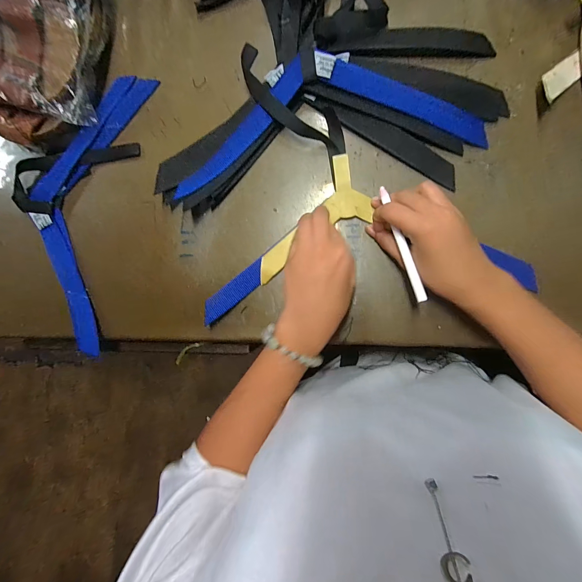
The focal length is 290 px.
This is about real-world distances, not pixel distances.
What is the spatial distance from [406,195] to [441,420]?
203mm

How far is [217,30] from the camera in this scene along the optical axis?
362 millimetres

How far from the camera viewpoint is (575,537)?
14.9 cm

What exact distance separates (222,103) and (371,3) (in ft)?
0.684

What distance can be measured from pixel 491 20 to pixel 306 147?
0.801 ft

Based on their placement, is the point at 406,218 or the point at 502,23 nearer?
the point at 406,218

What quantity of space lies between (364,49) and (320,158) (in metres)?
0.137

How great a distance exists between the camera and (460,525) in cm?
16.1

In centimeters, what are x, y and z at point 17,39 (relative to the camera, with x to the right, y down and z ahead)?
(-32.1, -29.7, 33.0)

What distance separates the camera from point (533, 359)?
262mm

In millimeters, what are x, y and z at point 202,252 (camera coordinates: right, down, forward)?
(-111, -49, 364)

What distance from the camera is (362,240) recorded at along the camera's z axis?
331 millimetres

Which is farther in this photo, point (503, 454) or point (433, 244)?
point (433, 244)

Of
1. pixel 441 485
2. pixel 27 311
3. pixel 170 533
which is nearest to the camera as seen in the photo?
pixel 441 485

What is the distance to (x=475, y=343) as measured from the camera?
1.023 feet

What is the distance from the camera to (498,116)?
0.318m

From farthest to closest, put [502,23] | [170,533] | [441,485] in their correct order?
1. [502,23]
2. [170,533]
3. [441,485]

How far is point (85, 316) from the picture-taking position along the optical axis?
37.1cm

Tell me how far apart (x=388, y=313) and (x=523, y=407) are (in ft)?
0.465

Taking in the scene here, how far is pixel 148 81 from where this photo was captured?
0.373 m

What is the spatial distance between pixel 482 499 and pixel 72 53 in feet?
1.842

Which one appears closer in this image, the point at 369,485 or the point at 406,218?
the point at 369,485

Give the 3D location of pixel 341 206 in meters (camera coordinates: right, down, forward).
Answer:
(0.058, -0.098, 0.334)
